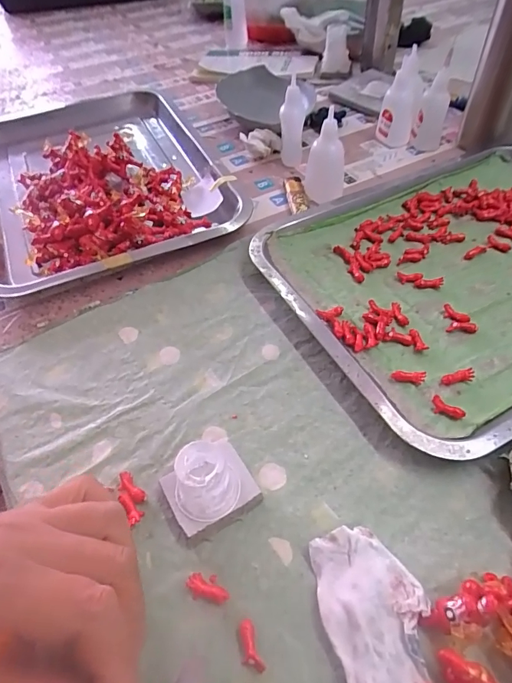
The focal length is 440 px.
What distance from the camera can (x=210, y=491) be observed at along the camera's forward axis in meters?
0.234

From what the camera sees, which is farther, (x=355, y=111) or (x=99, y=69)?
(x=99, y=69)

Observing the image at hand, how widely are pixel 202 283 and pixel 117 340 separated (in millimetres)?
90

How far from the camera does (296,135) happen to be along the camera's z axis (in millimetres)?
502

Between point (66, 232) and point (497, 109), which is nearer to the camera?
point (66, 232)

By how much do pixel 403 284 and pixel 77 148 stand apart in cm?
36.7

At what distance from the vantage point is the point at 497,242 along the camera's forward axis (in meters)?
0.400

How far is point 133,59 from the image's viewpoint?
0.813m

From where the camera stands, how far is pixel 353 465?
0.280 meters

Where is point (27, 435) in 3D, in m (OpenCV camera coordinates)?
(-0.158, 0.065, 0.304)

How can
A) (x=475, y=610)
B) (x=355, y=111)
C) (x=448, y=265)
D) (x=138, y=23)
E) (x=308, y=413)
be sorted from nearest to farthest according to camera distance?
1. (x=475, y=610)
2. (x=308, y=413)
3. (x=448, y=265)
4. (x=355, y=111)
5. (x=138, y=23)

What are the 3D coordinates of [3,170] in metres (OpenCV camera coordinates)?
(-0.303, -0.206, 0.527)

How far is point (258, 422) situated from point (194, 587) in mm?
108

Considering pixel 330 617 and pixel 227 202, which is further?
pixel 227 202

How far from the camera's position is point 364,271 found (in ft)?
1.275

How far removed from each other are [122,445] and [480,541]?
22.6 centimetres

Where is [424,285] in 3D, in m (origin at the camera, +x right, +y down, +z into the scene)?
(0.144, -0.047, 0.373)

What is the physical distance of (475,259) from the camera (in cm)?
39.1

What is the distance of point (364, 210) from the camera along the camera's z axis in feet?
1.400

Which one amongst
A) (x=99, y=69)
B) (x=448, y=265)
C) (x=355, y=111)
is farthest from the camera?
(x=99, y=69)

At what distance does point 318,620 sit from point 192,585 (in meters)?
0.069

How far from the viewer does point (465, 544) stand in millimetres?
247
